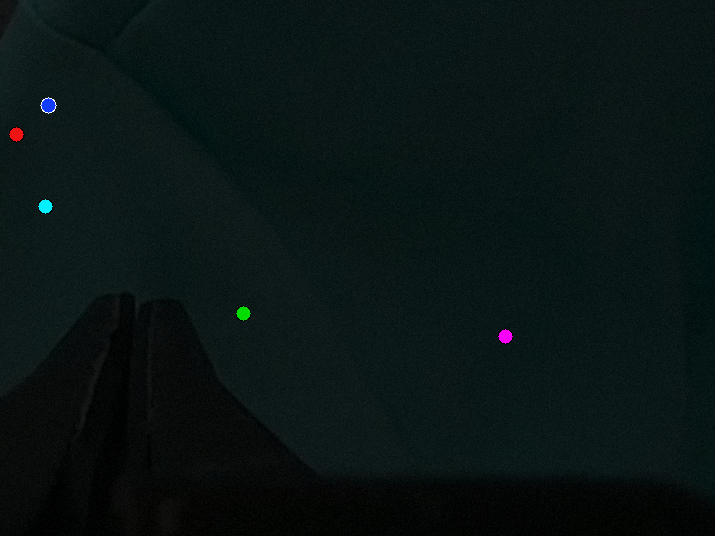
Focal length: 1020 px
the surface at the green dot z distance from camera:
162 millimeters.
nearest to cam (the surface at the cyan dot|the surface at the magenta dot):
The surface at the cyan dot.
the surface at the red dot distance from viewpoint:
133 millimeters.
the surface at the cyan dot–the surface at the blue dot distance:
18 millimeters.
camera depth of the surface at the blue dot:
131 millimeters.
